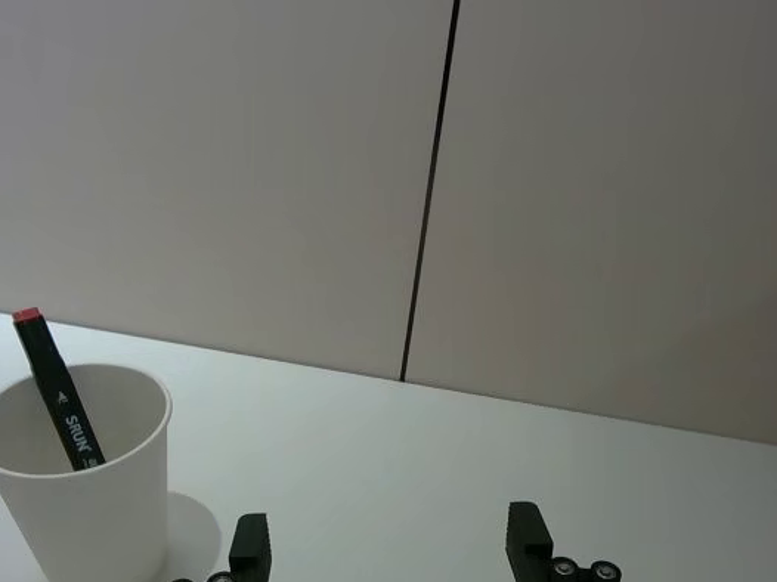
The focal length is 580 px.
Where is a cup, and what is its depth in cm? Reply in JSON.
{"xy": [76, 495], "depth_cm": 25.4}
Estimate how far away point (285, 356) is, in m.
0.54
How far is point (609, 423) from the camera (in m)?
0.52
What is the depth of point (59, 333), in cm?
54.5
